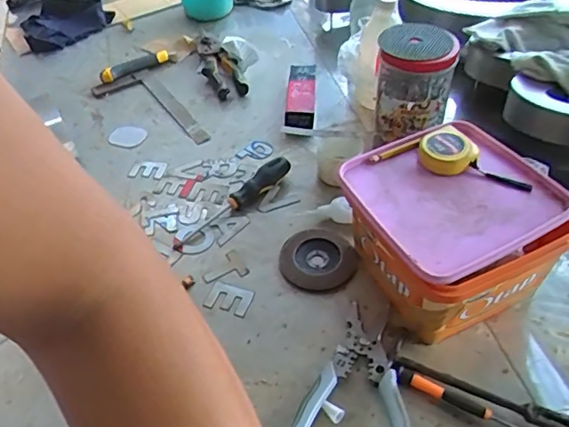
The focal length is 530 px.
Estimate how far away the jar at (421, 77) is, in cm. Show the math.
Opposite edges: (405, 22), (399, 139)
Actual span across the view ~ 16.7 cm
Span in the image = sqrt((405 - 399)**2 + (139 - 22)**2) = 117 px
Distance = focal length * actual span / span in the image = 530 * 16.7 / 117 = 75.6 cm
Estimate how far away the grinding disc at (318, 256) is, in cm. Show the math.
Opposite edges: (278, 259), (358, 259)
Actual span across the view ~ 10.0 cm
Span in the image = 358 - 278 = 80 px
Distance = focal length * actual span / span in the image = 530 * 10.0 / 80 = 66.2 cm
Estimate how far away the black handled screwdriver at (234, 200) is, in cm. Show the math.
Opposite edges: (177, 250), (286, 158)
Actual span across the view ~ 19.7 cm
Span in the image = sqrt((286 - 177)**2 + (250 - 158)**2) = 143 px
Distance = focal length * actual span / span in the image = 530 * 19.7 / 143 = 73.0 cm
